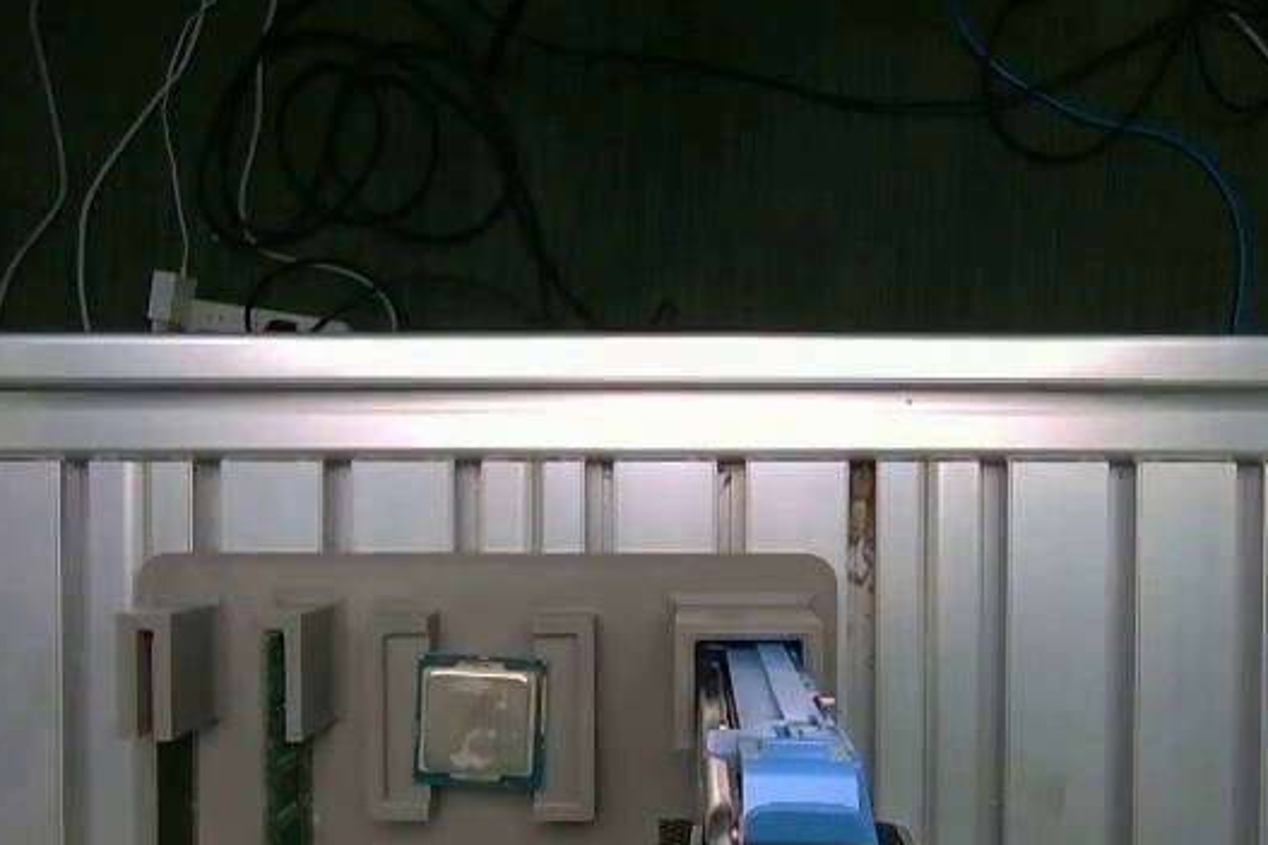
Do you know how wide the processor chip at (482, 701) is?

About 0.04 meters across.

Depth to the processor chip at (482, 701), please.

That's 0.27 meters.

